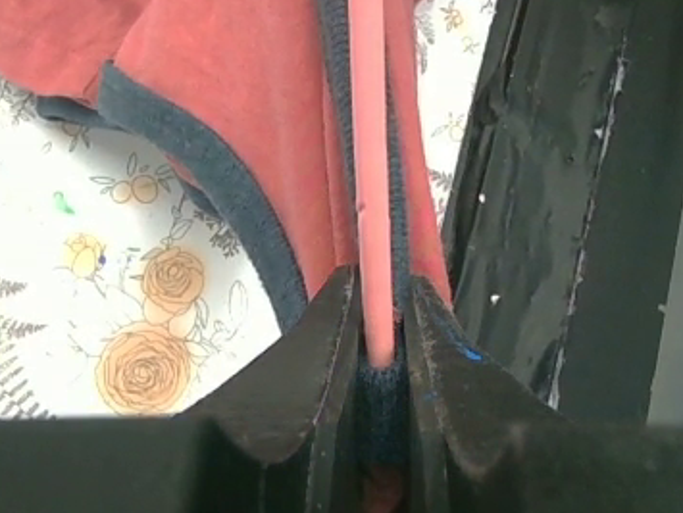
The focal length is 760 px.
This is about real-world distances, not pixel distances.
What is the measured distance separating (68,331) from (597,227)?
0.264 meters

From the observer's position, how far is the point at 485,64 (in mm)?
395

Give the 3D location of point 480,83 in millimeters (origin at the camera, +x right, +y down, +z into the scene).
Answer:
(74, -92, 394)

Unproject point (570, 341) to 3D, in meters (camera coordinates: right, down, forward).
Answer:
(0.117, 0.043, 0.383)

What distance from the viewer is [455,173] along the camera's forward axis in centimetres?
38.2

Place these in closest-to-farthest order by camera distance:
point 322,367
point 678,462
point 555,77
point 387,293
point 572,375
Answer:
point 678,462 → point 322,367 → point 387,293 → point 572,375 → point 555,77

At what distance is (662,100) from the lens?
41.7 cm

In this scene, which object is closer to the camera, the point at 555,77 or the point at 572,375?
the point at 572,375

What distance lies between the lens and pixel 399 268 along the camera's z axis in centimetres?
12.1

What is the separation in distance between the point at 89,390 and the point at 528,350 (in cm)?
20.5

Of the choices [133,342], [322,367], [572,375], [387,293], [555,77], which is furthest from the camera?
[555,77]

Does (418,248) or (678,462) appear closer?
(678,462)

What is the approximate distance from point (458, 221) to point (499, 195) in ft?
0.091

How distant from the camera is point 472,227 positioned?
15.02 inches

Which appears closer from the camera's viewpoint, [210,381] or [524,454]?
[524,454]

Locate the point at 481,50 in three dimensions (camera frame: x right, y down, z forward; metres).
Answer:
(0.075, -0.110, 0.394)

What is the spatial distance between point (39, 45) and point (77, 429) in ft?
0.974

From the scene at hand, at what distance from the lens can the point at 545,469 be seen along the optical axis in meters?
0.036

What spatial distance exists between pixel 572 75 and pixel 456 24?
7.3 centimetres

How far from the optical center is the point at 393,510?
110mm

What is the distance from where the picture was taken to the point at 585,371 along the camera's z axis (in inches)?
15.06

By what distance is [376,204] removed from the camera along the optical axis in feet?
0.374

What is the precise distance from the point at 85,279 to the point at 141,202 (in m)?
0.041
